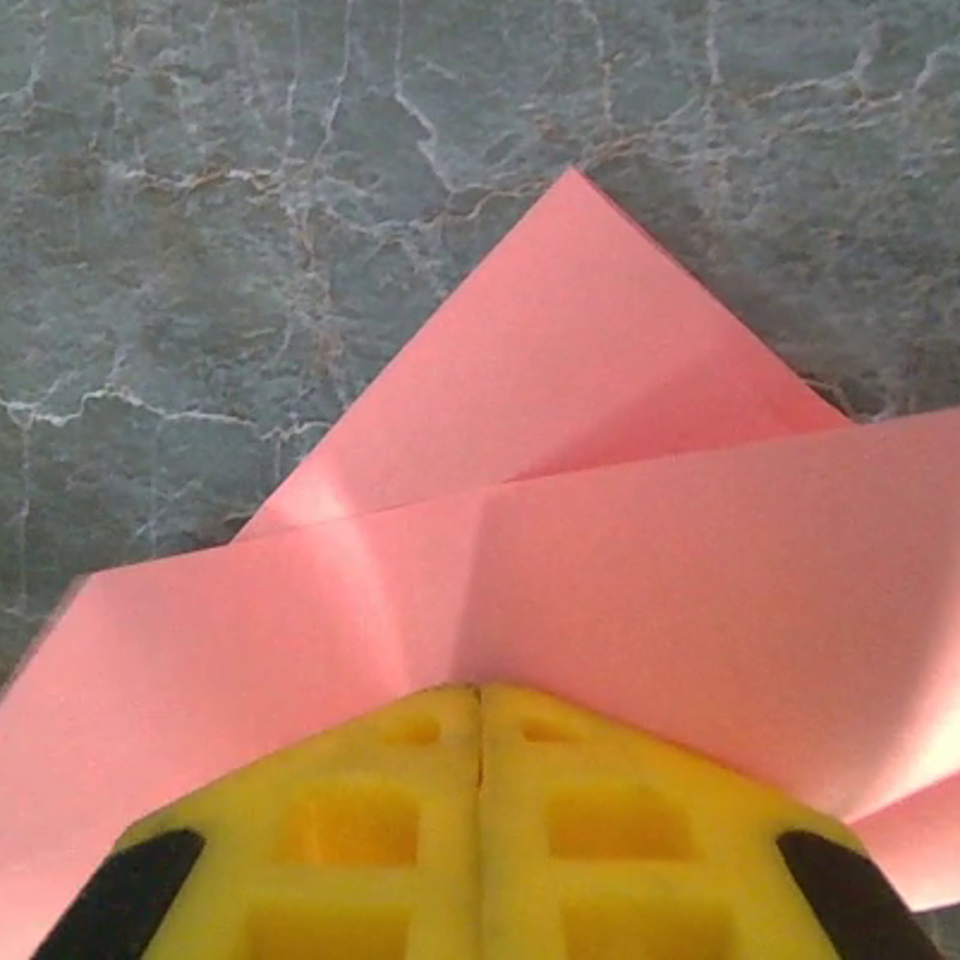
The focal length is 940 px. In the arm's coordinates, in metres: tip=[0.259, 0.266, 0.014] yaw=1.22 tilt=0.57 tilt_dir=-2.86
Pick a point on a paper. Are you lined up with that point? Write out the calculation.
Paper: at (843, 611)
Where the gripper would land: (494, 727)
Error right in the picture ~ 0.033 m
Error up in the picture ~ 0.017 m
Picture right, in the arm's axes = (cos(yaw), sin(yaw)) = (cos(1.22), sin(1.22)) = (0.344, 0.939)
Picture up, in the arm's axes = (-sin(yaw), cos(yaw)) = (-0.939, 0.344)
Move = error right * picture right + error up * picture up = 0.033 * (0.344, 0.939) + 0.017 * (-0.939, 0.344) = (-0.005, 0.037) m
New position = tip + move = (0.259, 0.266) + (-0.005, 0.037) = (0.254, 0.303) m
Distance to move = sqrt((-0.005)**2 + 0.037**2) = 0.037 m
Lined up (within 0.02 m)? 0.037 >= 0.02, so no
